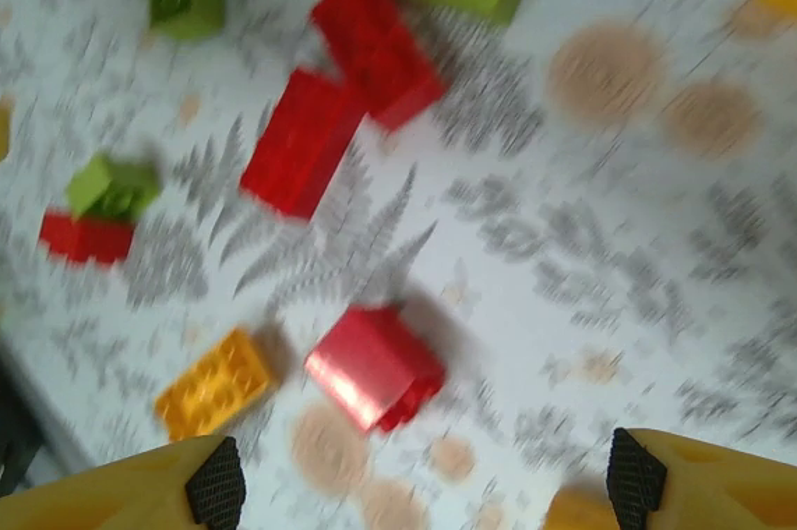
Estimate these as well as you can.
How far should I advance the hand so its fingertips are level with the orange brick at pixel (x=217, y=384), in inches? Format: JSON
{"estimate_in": 5.1}
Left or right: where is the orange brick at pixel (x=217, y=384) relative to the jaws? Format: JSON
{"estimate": "left"}
